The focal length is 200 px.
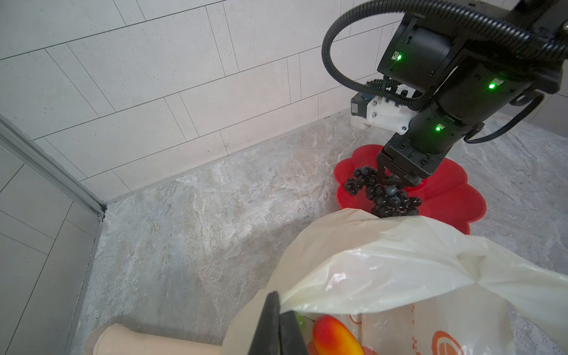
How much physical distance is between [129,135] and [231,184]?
0.951 ft

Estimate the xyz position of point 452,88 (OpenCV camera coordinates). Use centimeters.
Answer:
(17.1, -8.9, 19.2)

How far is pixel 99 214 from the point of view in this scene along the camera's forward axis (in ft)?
1.629

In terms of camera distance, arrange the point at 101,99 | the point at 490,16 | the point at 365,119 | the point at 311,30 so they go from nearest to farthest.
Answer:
the point at 490,16
the point at 365,119
the point at 101,99
the point at 311,30

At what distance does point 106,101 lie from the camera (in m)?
0.450

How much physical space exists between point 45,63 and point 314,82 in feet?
1.975

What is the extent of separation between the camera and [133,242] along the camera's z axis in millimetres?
435

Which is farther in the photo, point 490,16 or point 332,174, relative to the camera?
point 332,174

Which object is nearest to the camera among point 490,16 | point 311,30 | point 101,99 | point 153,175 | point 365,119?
point 490,16

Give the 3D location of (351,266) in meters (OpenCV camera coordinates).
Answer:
(0.035, 0.036, 0.093)

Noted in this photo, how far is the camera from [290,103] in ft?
1.993

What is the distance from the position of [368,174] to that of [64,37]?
0.610 m

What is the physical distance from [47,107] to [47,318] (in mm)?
386

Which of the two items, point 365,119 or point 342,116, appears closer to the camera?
point 365,119

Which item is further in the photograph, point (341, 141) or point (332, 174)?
point (341, 141)

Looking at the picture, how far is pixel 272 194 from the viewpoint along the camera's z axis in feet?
1.529

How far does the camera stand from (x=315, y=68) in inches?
22.31

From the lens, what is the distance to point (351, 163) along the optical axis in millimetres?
446

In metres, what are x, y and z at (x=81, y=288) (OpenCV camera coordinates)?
(-0.400, 0.198, 0.405)

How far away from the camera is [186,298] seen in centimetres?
34.6

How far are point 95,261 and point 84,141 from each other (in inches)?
10.52

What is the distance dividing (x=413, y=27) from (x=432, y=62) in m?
0.034

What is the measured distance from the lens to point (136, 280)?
0.379 m
